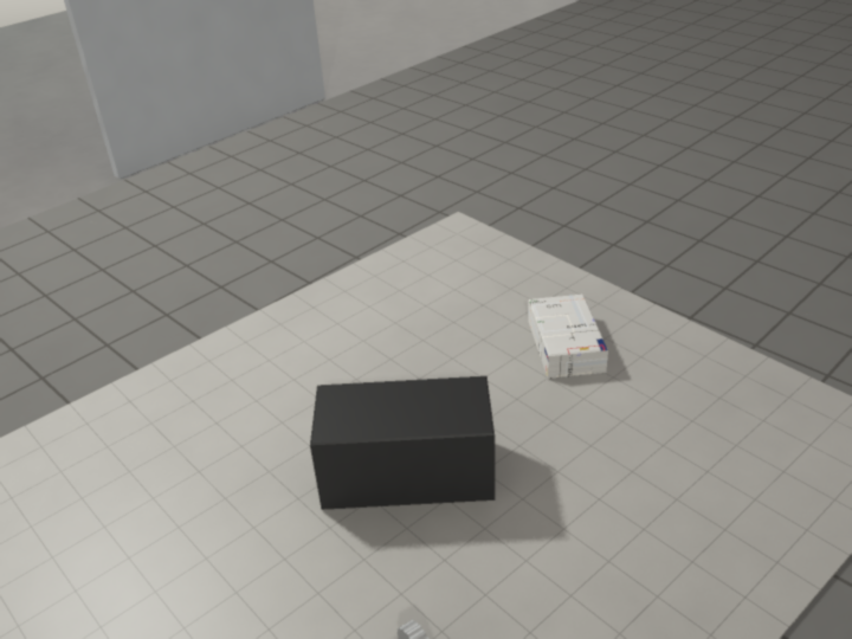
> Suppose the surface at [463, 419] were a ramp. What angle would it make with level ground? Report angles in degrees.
0°
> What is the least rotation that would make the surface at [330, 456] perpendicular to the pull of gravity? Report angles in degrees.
90°
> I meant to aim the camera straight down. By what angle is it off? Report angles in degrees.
54°
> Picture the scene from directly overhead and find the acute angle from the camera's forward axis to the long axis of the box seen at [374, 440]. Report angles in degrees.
89°
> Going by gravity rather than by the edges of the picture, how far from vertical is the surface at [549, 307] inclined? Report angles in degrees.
90°
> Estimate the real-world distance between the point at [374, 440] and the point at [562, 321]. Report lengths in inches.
6.1 in
